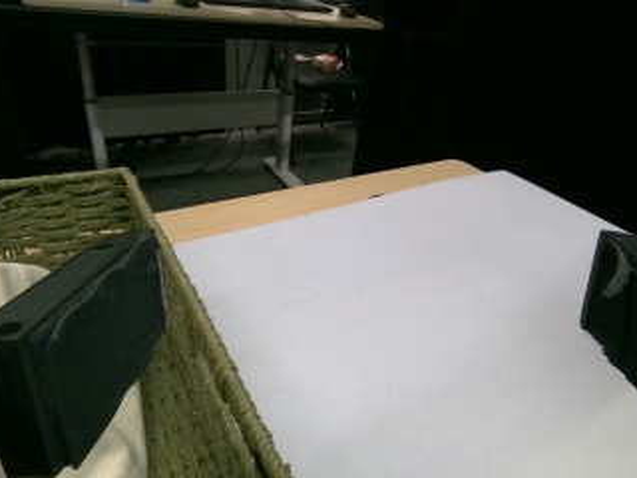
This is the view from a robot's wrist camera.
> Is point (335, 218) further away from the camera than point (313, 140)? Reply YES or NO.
NO
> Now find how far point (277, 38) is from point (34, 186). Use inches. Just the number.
39.0
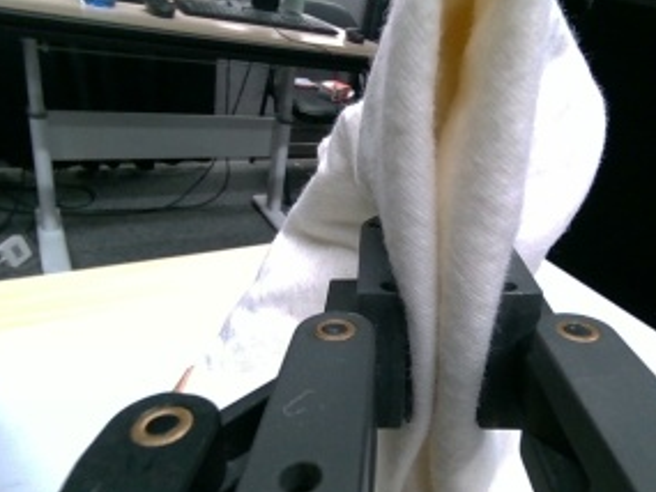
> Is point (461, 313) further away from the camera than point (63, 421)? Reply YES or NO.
NO
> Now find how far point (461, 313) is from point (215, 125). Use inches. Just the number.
68.2
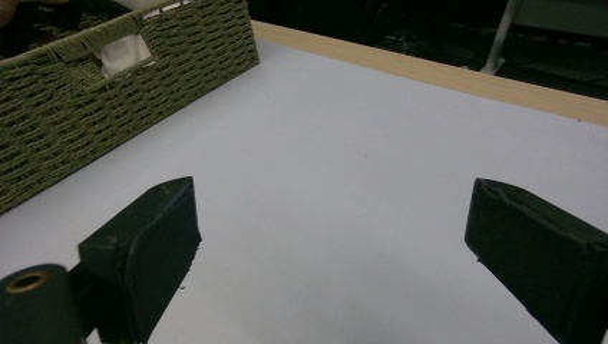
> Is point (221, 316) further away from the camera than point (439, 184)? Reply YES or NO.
NO
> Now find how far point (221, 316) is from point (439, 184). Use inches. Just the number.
8.2
